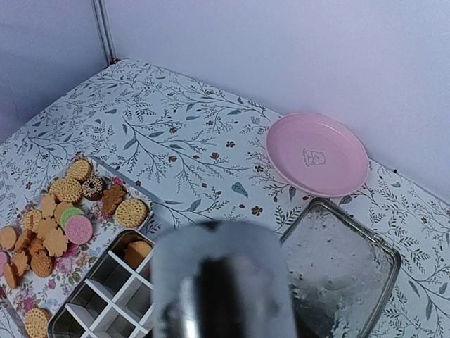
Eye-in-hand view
Were the golden cookie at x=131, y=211 moved across to the gripper's other side, would it appear right of the gripper in the image? Answer in JSON. -> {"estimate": "yes"}
A stop to keep the golden cookie from being dragged toward the gripper should go on which side of the golden cookie, right or left, in the camera's view? Answer in JSON. -> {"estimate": "right"}
